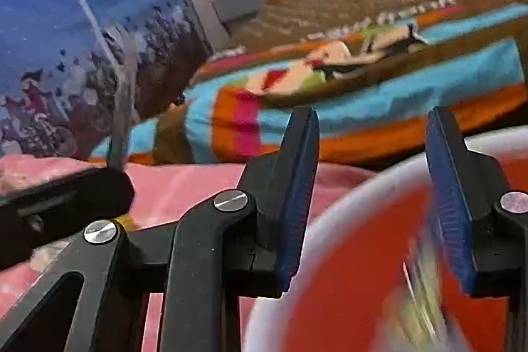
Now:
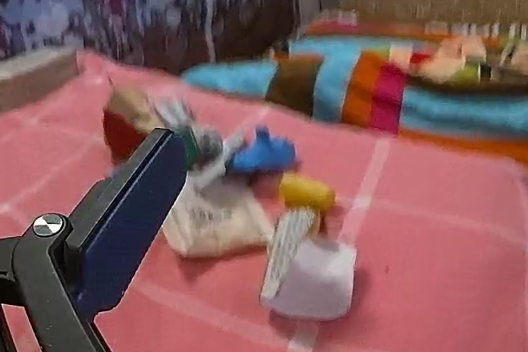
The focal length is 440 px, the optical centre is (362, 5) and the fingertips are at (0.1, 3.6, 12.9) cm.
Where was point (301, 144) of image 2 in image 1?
[138, 190]
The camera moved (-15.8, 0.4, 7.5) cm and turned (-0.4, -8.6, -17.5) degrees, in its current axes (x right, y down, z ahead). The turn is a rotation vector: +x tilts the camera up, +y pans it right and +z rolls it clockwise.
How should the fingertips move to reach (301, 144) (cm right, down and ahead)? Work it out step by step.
Same point in image 1: (138, 190)
Lens distortion: too large to triangulate
Estimated depth ≈ 28.9 cm
Right of the camera ≈ -4.2 cm
Down from the camera ≈ 9.5 cm
Offset = (right, down, depth) - fingertips = (-4.2, 9.5, 28.9) - (0.1, 3.6, 12.9) = (-4.3, 5.9, 16.0) cm
Between the fingers? no
